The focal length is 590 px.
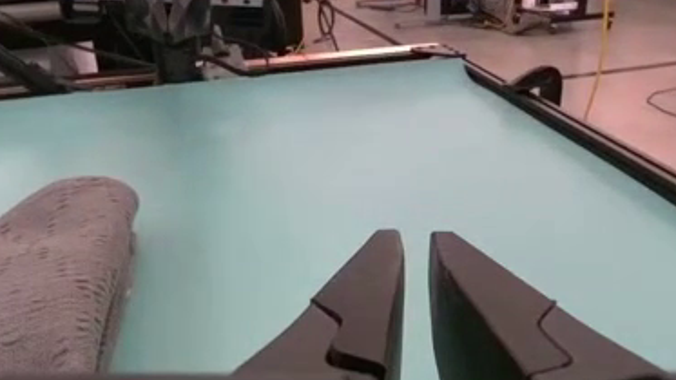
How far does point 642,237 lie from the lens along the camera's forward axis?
414mm

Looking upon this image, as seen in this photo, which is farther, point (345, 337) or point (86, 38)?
point (86, 38)

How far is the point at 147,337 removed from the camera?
0.344m

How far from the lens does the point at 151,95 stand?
0.706 metres

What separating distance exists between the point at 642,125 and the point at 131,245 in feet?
8.290

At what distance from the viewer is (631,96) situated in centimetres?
274.0

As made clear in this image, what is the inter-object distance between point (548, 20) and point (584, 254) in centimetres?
389.9

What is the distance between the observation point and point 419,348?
0.328 m

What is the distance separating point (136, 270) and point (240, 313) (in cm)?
8.8

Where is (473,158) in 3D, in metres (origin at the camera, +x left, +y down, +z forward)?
(-0.124, -0.029, 0.530)

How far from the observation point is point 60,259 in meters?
0.326

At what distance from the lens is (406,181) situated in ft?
1.632

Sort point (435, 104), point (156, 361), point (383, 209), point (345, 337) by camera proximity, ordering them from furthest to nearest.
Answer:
point (435, 104)
point (383, 209)
point (156, 361)
point (345, 337)

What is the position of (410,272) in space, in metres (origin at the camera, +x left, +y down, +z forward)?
(-0.048, 0.054, 0.390)

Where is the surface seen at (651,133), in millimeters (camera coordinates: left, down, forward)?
(-1310, -238, 2387)

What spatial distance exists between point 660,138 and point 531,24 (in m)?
1.785

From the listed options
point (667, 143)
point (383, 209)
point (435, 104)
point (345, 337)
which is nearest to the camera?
point (345, 337)

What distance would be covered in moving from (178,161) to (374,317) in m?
0.500

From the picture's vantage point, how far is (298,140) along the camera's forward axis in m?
0.578

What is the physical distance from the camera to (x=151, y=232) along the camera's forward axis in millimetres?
443

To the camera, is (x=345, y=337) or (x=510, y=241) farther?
(x=510, y=241)

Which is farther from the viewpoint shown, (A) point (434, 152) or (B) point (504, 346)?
(A) point (434, 152)

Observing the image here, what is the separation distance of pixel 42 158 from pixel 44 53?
24.3cm
